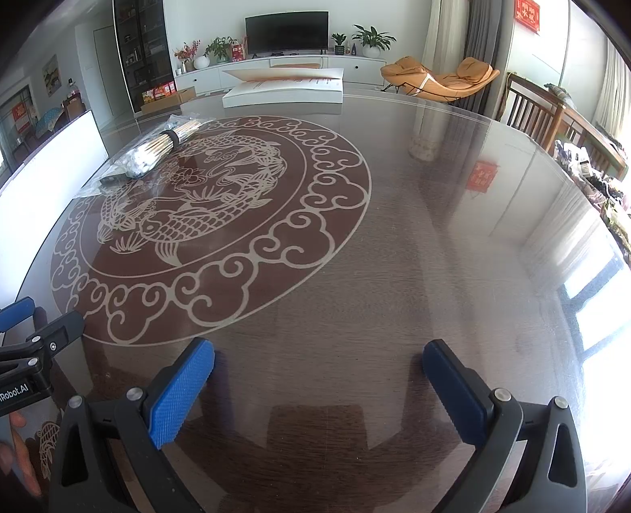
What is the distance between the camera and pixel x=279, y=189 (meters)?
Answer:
Around 0.192 m.
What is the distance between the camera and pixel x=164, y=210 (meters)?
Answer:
Around 0.183 m.
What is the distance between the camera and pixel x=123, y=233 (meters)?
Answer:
Around 0.168 m.
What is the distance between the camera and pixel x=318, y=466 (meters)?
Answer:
Around 0.078 m.
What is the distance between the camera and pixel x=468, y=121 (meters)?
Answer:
Around 0.355 m.
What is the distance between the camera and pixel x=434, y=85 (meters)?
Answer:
Around 1.324 m.
